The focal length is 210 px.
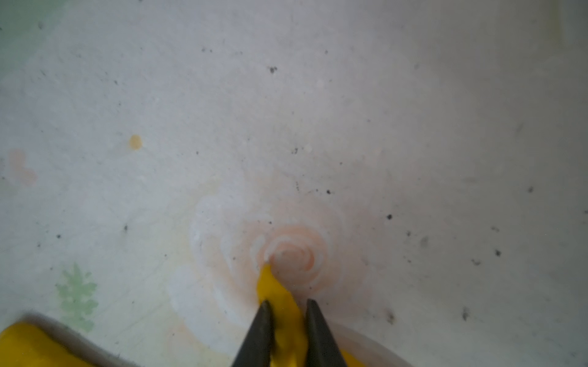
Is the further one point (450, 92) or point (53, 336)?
point (53, 336)

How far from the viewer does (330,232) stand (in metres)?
0.10

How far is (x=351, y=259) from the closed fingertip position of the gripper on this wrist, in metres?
0.04

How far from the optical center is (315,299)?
0.10m

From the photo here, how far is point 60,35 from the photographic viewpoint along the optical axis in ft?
0.30

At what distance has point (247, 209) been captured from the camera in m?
0.10

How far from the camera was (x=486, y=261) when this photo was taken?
0.09 meters

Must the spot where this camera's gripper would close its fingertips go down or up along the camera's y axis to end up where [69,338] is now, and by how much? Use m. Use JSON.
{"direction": "down", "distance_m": 0.021}

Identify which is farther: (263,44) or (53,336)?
(53,336)

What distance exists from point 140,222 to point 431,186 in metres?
0.14

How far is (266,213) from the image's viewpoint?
0.315ft

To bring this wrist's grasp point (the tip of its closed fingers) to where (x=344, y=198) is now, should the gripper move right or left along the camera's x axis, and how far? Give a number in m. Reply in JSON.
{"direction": "right", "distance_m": 0.027}

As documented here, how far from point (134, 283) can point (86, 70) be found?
0.315ft

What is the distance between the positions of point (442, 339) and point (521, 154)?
3.41 inches

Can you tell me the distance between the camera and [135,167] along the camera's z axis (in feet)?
0.32

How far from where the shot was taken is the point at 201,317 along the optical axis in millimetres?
104

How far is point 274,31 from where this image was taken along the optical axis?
0.284 ft

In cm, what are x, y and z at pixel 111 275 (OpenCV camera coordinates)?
(-8.9, 3.8, 10.4)

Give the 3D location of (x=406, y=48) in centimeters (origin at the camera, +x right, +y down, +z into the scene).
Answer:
(4.9, -5.7, 8.5)

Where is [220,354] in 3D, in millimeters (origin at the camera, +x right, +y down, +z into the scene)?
(-35, 77, 106)

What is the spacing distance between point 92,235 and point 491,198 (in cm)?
18.8

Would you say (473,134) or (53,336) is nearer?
(473,134)

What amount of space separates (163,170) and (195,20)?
0.205 ft

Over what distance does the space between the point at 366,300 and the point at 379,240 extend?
0.094ft

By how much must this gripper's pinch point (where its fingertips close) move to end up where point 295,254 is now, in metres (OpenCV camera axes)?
(0.005, -0.023, 0.004)
